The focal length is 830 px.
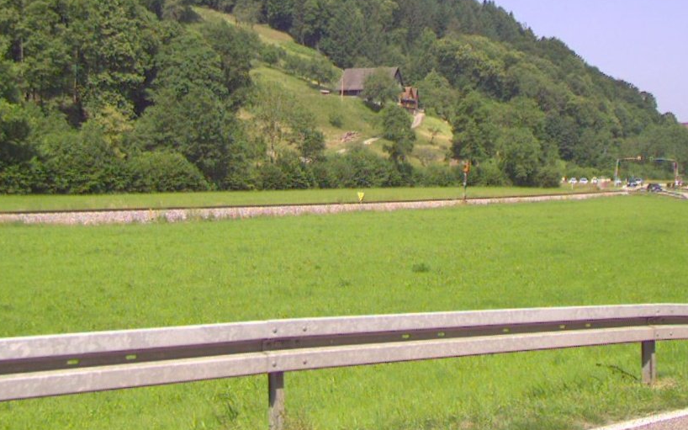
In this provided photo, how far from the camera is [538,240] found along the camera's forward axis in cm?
4501

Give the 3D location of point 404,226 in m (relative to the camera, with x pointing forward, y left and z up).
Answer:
(50.76, -3.64, -0.68)

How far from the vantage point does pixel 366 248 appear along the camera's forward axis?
38.1 metres

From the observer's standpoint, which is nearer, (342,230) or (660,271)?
(660,271)

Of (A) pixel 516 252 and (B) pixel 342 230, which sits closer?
(A) pixel 516 252

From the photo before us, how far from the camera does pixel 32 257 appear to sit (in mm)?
31922

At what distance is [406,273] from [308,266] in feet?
12.2

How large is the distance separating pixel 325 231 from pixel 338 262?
14093 mm

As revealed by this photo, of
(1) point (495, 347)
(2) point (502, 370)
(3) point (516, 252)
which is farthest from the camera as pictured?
(3) point (516, 252)

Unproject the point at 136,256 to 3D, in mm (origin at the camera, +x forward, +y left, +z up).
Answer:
(33565, 8544, -1639)

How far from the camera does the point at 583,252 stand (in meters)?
39.7

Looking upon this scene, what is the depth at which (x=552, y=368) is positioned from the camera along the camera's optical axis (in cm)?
1528

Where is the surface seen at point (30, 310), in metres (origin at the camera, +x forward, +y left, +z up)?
(21.53, 8.32, -2.44)

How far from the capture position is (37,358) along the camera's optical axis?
17.5 metres

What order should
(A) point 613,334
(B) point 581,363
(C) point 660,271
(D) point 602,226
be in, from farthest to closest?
(D) point 602,226 → (C) point 660,271 → (B) point 581,363 → (A) point 613,334

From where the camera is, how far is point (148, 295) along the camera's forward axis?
2470 cm

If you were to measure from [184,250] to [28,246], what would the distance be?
6785 mm

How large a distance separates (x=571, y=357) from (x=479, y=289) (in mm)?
10870

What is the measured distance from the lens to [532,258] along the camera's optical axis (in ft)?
122

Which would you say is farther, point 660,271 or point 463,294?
point 660,271

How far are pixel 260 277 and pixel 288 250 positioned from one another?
345 inches

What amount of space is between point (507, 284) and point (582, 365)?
14548 mm

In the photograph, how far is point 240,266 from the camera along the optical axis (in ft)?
102
